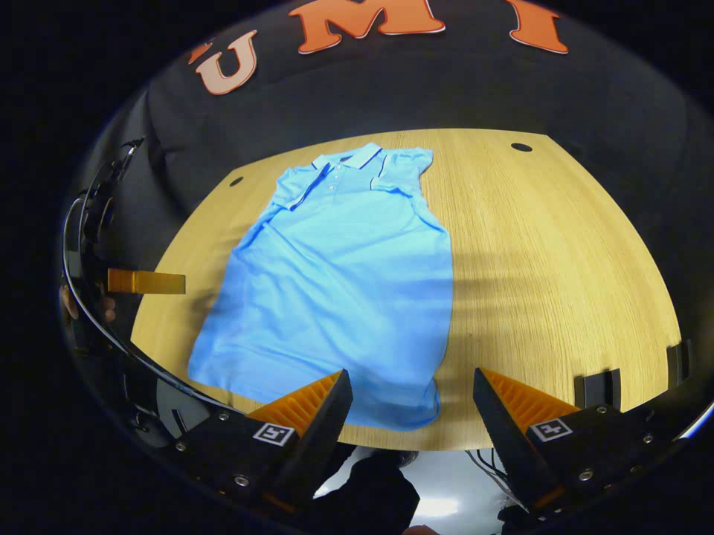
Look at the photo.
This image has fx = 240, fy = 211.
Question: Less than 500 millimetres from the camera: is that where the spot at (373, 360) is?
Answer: Yes

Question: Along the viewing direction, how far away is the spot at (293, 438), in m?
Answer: Approximately 0.066 metres

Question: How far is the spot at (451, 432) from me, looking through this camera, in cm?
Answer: Approximately 15.2 centimetres

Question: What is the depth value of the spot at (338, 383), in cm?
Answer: Approximately 12.6 centimetres

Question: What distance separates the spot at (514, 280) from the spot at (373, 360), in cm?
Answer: Approximately 18.1 centimetres

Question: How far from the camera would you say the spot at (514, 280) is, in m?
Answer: Approximately 0.220 metres

